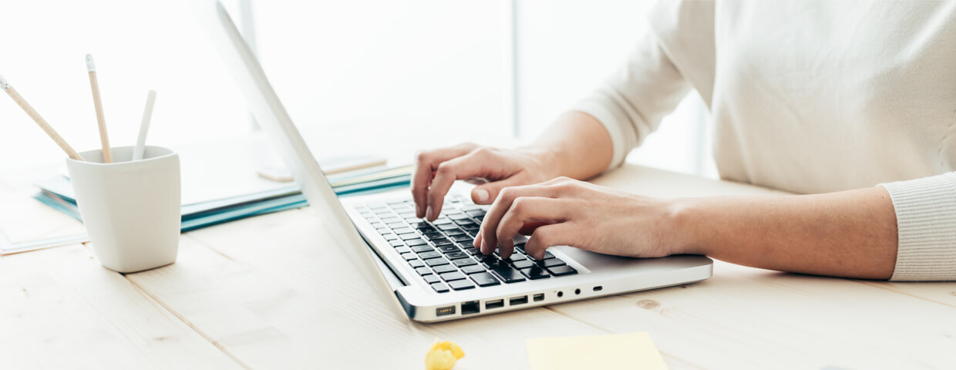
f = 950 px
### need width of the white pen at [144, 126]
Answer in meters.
About 0.008 meters

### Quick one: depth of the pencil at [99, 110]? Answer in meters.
About 0.792 meters

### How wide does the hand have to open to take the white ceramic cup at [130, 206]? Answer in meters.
About 0.082 meters

